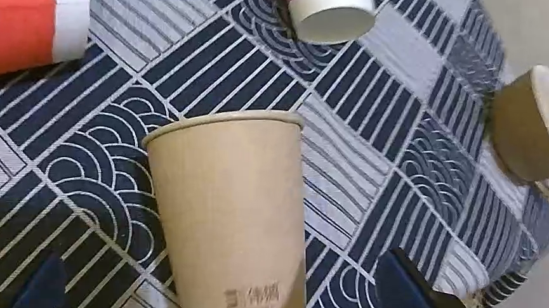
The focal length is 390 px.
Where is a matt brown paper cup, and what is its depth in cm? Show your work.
Position in the image: (227, 174)
Edges: (166, 241), (303, 219)
Span in the image = √((303 - 166)² + (241 - 219)²) = 139 px
Physical span ≈ 5.4 cm
Distance from the camera = focal length × physical span / span in the image = 390 × 5.4 / 139 = 15.2 cm
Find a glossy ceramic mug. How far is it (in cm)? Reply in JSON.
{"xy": [537, 137], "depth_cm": 24.4}
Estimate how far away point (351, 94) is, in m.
0.256
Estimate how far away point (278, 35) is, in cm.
25.4
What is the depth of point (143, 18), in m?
0.224
